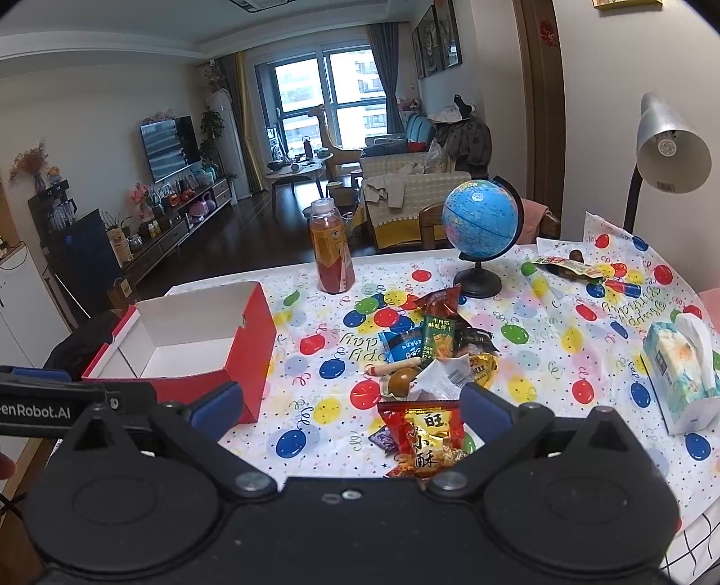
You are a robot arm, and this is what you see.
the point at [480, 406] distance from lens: 10 cm
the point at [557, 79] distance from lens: 159 cm
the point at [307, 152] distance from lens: 401 cm
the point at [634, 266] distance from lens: 51 cm
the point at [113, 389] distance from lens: 12 cm
